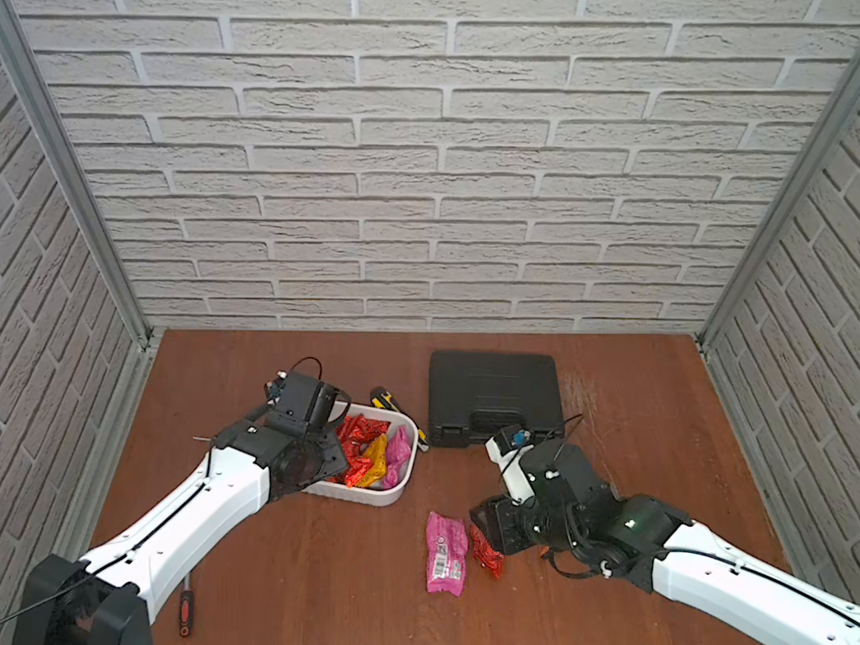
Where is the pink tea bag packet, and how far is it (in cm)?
(446, 535), 91.2 cm
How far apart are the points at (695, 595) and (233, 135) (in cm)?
89.0
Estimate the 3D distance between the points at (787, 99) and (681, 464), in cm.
59.1
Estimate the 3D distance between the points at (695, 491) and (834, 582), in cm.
22.8
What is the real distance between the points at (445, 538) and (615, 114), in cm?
70.2
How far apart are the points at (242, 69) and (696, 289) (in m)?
0.920
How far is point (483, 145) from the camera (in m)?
0.961
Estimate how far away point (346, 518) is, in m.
0.970
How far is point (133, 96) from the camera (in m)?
0.901
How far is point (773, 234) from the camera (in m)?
1.041
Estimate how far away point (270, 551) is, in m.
0.933
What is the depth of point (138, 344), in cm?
126.4
